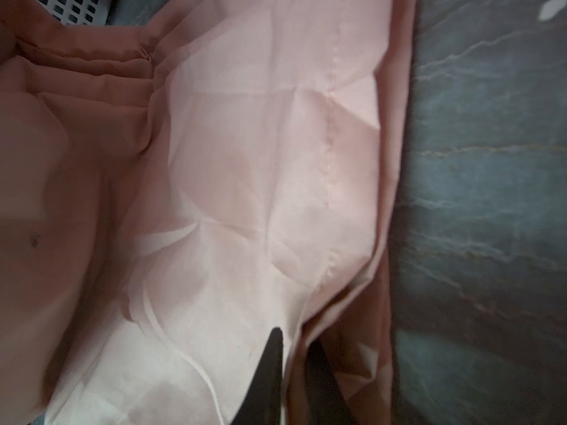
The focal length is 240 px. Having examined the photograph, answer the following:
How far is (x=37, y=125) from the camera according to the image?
0.16 meters

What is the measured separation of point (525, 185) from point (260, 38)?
0.12 metres

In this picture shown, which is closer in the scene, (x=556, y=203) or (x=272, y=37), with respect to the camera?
(x=556, y=203)

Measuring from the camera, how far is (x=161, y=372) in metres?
0.14

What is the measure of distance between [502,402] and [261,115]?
0.13 metres

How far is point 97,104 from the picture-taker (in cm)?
17.6

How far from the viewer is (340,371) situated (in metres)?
0.09

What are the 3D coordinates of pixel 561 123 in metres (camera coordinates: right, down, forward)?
(0.082, -0.025, 0.068)

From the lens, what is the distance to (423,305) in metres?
0.08

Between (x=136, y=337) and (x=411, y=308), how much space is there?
0.534ft

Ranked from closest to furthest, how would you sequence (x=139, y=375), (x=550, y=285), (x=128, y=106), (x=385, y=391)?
(x=550, y=285) → (x=385, y=391) → (x=139, y=375) → (x=128, y=106)

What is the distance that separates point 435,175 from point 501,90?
32 mm

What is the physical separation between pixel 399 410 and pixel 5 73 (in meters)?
0.28

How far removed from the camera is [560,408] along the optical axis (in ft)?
0.21

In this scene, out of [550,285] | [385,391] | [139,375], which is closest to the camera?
[550,285]

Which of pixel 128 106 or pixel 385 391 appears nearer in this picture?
pixel 385 391

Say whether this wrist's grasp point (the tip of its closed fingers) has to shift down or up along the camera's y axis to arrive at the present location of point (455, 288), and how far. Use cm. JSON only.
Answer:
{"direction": "up", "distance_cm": 2.4}

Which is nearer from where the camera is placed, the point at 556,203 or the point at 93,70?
the point at 556,203

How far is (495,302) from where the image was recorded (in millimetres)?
73

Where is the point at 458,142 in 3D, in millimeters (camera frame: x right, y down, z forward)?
(62, -23, 82)

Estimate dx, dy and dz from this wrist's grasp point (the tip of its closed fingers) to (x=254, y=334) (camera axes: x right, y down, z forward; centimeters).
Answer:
(-1.5, 0.8, 2.4)

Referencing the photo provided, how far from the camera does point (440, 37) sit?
3.43 inches

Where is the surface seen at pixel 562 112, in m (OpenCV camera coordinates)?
(0.083, -0.028, 0.068)

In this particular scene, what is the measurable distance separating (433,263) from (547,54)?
0.07 metres

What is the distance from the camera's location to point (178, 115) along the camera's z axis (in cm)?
17.3

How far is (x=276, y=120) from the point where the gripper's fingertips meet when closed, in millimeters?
87

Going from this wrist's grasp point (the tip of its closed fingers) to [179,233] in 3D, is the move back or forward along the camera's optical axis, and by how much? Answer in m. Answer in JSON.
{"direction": "forward", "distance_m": 0.057}
